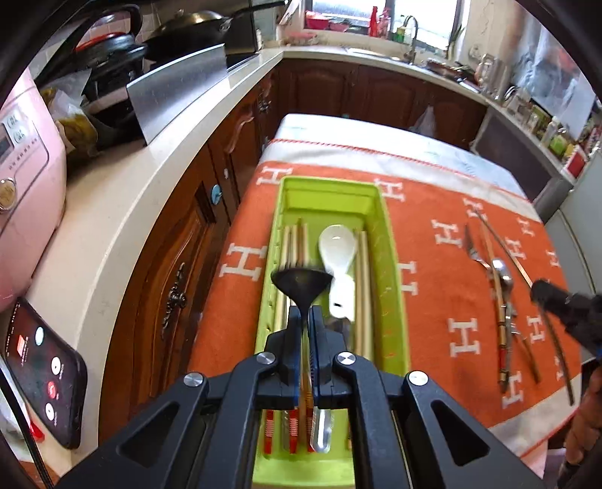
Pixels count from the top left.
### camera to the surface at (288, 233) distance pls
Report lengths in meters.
0.263 m

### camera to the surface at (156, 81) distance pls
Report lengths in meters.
0.193 m

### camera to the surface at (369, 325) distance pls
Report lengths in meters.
0.211 m

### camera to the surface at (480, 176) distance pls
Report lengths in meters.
0.393 m

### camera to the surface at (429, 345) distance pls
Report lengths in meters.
0.201 m

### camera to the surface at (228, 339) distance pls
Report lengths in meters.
0.202 m

